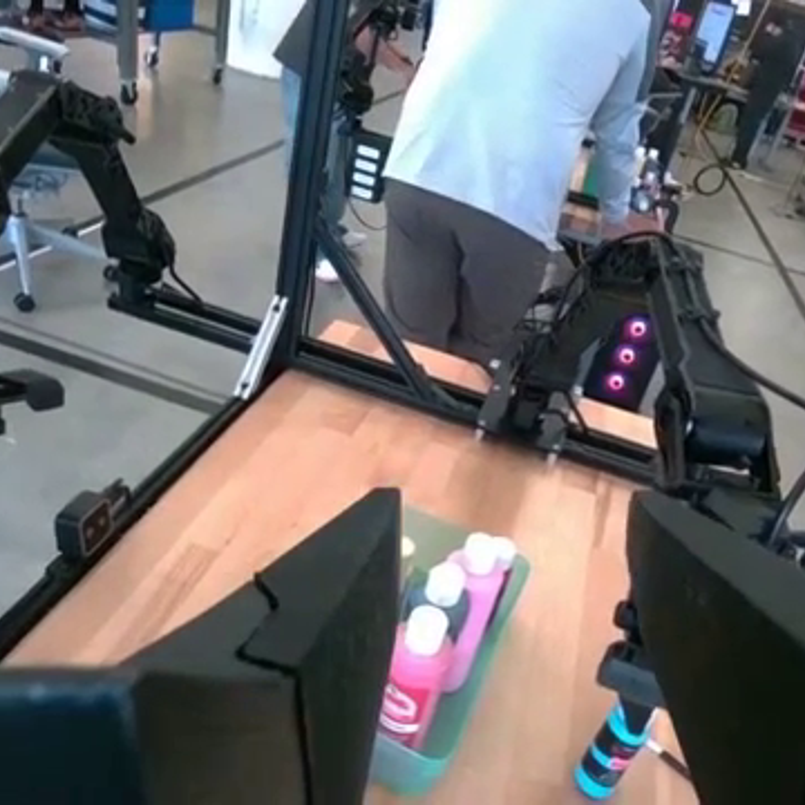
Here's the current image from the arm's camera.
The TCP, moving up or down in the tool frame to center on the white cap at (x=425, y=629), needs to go 28 cm down.
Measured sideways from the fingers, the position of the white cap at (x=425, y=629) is 3 cm left.
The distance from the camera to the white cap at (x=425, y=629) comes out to 51 cm.
